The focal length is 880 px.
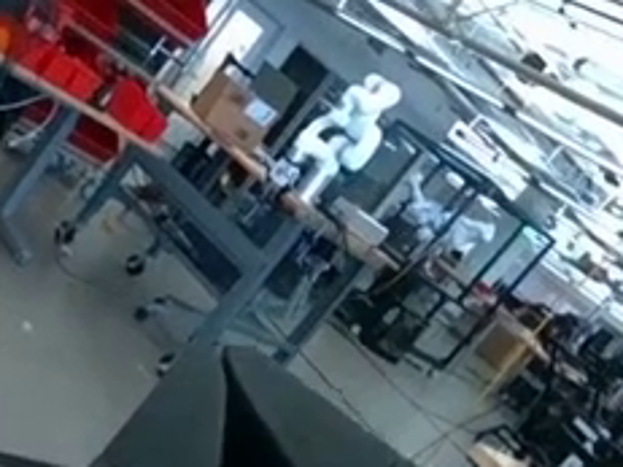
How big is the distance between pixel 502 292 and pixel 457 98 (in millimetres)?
1106

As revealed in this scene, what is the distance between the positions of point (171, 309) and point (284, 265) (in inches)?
25.24

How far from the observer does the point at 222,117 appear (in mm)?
3901

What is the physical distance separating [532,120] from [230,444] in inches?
202.99

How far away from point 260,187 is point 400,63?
1860 millimetres

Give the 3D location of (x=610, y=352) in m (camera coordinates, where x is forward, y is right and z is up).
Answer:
(4.795, 1.461, -0.598)

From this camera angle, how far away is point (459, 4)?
5.157 meters

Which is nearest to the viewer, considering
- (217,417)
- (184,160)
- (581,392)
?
(217,417)

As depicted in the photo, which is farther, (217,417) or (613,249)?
(613,249)

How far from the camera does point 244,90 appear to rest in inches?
156.21

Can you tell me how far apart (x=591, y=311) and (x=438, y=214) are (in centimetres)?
90.9

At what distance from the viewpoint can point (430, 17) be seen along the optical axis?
5.193m

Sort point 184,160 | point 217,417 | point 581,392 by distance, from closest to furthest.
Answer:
point 217,417 → point 184,160 → point 581,392

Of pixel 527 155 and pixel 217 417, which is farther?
pixel 527 155

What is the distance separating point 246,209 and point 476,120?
74.65 inches

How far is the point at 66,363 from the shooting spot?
3052mm

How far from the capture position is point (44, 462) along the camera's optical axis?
239.7 cm

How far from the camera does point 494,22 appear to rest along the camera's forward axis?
5129mm

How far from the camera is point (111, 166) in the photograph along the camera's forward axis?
4.059 m

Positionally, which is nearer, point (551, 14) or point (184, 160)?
point (184, 160)

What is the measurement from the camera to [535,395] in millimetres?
4701

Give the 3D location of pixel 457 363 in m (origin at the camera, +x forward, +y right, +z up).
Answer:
(4.899, 0.738, -0.688)

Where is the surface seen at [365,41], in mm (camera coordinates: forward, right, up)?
(5234, 284, 1110)
